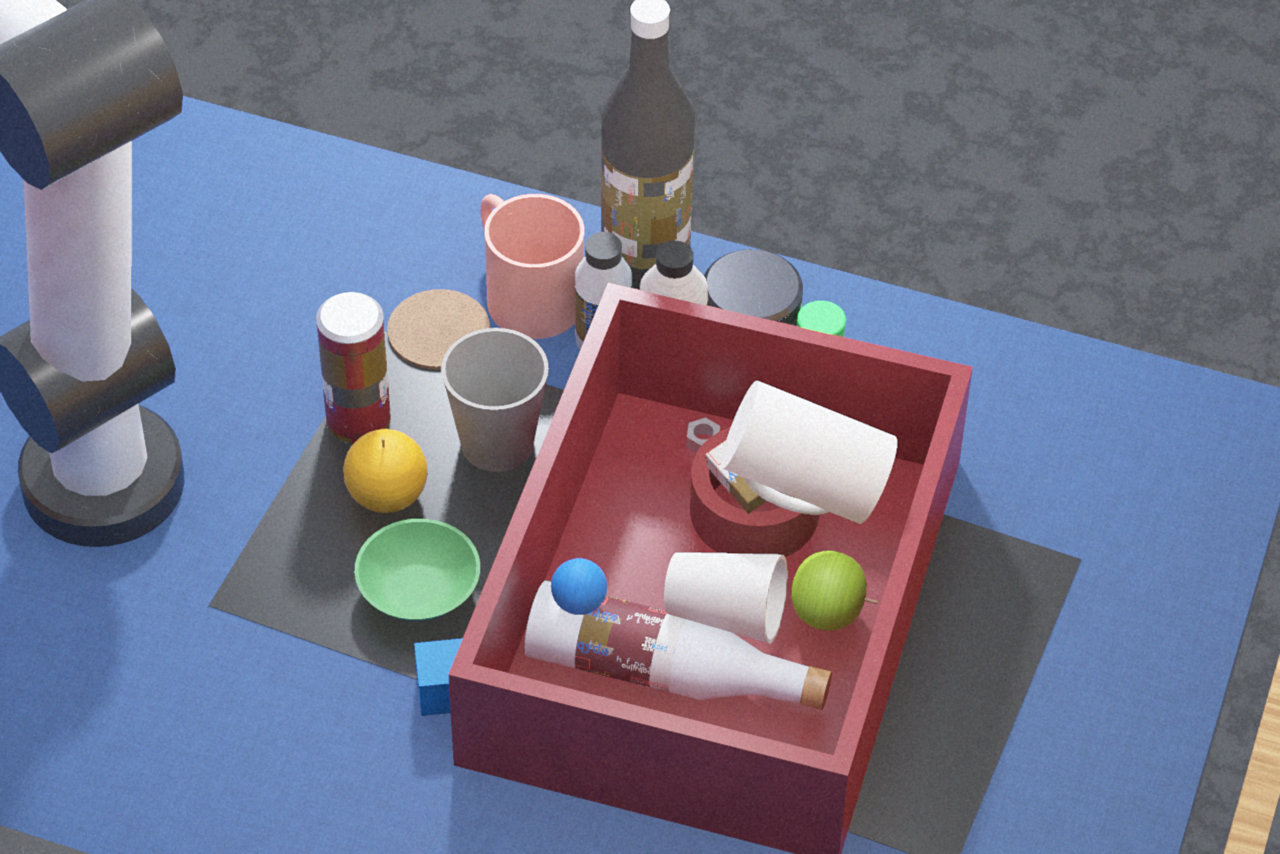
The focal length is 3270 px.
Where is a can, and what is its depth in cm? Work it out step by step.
Location: (755, 285)
Edges: (706, 271), (802, 293)
Size in the image = √((802 - 706)² + (293 - 271)²) = 98 px
Actual size ≈ 8.4 cm
Depth = focal length · actual size / size in the image = 3270 · 8.4 / 98 = 280.3 cm
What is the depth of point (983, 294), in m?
3.904
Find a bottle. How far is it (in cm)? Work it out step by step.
Location: (665, 653)
Edges: (530, 617), (828, 691)
Size in the image = √((828 - 530)² + (691 - 617)²) = 307 px
Actual size ≈ 23.3 cm
Depth = focal length · actual size / size in the image = 3270 · 23.3 / 307 = 248.2 cm
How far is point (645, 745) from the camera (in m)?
2.374
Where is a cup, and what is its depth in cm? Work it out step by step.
Location: (728, 592)
Edges: (717, 628), (732, 554)
Size in the image = √((732 - 717)² + (628 - 554)²) = 76 px
Actual size ≈ 5.6 cm
Depth = focal length · actual size / size in the image = 3270 · 5.6 / 76 = 240.9 cm
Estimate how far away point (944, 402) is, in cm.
254.8
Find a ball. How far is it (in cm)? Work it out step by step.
Location: (579, 586)
Edges: (551, 587), (606, 587)
Size in the image = 606 - 551 = 55 px
Actual size ≈ 4.1 cm
Depth = focal length · actual size / size in the image = 3270 · 4.1 / 55 = 243.8 cm
